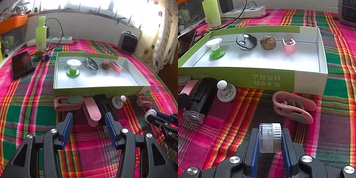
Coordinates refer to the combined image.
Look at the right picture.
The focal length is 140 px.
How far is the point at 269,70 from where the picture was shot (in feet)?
0.518

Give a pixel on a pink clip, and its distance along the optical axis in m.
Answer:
(288, 46), 0.229 m

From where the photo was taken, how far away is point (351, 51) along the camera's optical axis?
0.774 feet

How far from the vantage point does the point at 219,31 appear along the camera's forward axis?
29.4cm

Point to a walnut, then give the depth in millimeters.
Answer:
(268,43), 242 millimeters

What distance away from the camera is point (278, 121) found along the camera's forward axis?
14.9 cm

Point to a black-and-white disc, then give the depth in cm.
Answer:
(246, 42), 26.0 cm

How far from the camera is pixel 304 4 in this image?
1.750ft

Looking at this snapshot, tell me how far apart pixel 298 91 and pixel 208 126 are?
118 millimetres

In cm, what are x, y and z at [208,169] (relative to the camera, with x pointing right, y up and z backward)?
(-3.7, -4.9, -7.0)

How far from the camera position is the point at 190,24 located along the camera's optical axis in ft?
1.818

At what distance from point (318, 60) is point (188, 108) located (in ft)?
0.680

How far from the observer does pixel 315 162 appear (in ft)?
0.232

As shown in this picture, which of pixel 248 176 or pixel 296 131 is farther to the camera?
pixel 296 131

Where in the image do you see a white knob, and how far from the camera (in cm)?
(227, 91), 16.7 cm

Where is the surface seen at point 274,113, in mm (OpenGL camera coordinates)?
(9, -28, -157)

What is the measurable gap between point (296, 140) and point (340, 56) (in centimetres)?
17.9

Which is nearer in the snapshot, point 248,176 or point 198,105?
point 248,176

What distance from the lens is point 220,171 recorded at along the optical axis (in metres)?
0.065

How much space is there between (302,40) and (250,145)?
236 mm

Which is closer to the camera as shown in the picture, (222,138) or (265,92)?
(222,138)

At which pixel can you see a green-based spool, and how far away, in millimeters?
(215, 49), 252 millimeters

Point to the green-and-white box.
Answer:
(288, 79)
